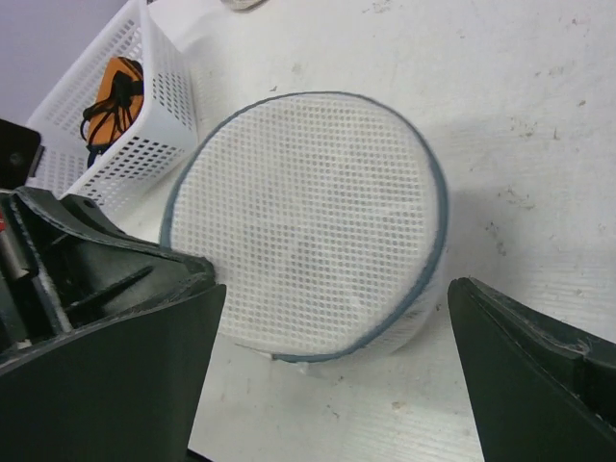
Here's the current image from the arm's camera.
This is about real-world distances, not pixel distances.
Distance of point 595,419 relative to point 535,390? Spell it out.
two centimetres
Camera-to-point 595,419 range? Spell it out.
six centimetres
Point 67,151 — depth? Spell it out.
seventy-six centimetres
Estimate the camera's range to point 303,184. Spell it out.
twenty-four centimetres
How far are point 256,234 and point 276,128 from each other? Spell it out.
seven centimetres
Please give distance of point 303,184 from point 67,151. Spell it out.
sixty-eight centimetres
